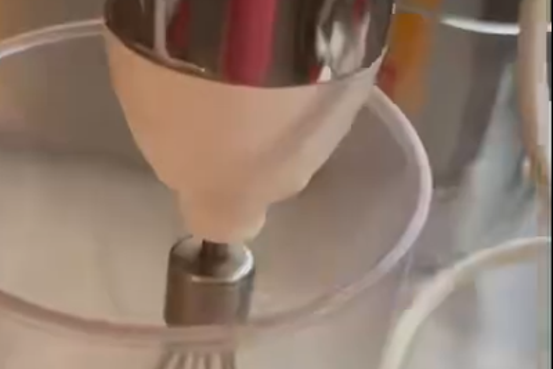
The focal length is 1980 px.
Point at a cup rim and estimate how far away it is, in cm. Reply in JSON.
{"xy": [107, 326], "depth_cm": 38.9}
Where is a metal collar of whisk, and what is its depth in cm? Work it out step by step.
Location: (209, 284)
Edges: (165, 308), (253, 259)
Apparent size = √((253 − 165)² + (308 − 259)²) = 101 px
True size ≈ 2.2 cm
Depth = focal length × true size ÷ apparent size = 1980 × 2.2 ÷ 101 = 43.1 cm
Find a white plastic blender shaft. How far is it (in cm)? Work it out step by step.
Location: (230, 137)
Edges: (127, 120), (335, 148)
Apparent size = √((335 − 127)² + (148 − 120)²) = 210 px
True size ≈ 4.0 cm
Depth = focal length × true size ÷ apparent size = 1980 × 4.0 ÷ 210 = 37.7 cm
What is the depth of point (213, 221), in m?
0.398
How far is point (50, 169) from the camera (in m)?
0.503
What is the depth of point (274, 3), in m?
0.361
